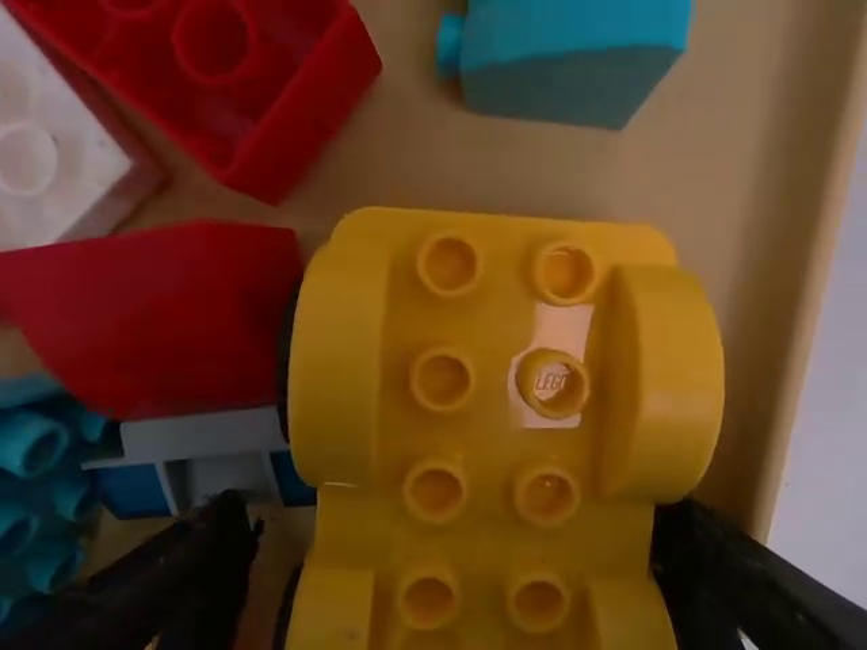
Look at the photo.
Seen from the gripper's frame, the fingertips reach the long red block located at (x=157, y=321) by moving 4.2 centimetres to the left, 4.1 centimetres up and 0.2 centimetres back.
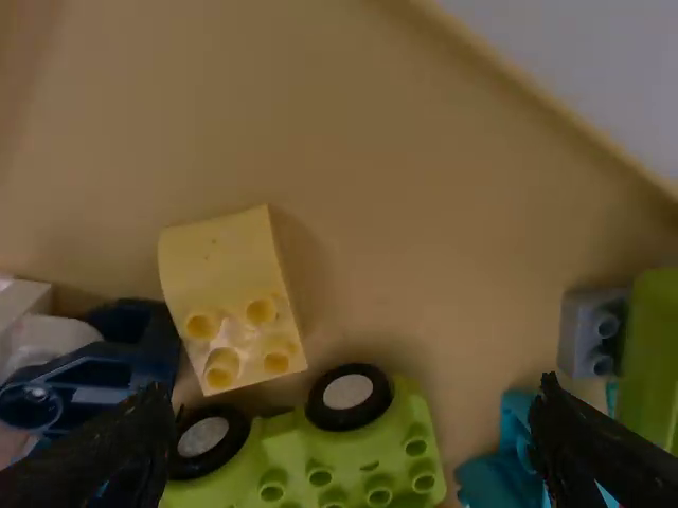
Seen from the gripper's frame, the fingertips reach the yellow Duplo-style block by moving 3.5 centimetres to the left, 1.1 centimetres up and 3.1 centimetres forward.
